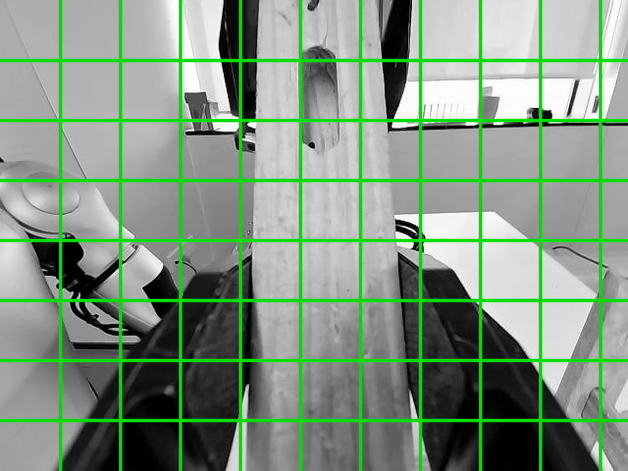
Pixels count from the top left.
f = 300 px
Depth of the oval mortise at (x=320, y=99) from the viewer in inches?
~4.0 inches
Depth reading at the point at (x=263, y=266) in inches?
~3.2 inches
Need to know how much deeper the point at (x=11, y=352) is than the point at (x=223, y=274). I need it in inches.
~5.7 inches
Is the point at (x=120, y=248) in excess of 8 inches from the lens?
yes
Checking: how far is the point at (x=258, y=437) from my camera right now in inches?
~2.8 inches
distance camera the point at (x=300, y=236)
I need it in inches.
~3.3 inches
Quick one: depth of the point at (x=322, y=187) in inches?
~3.5 inches
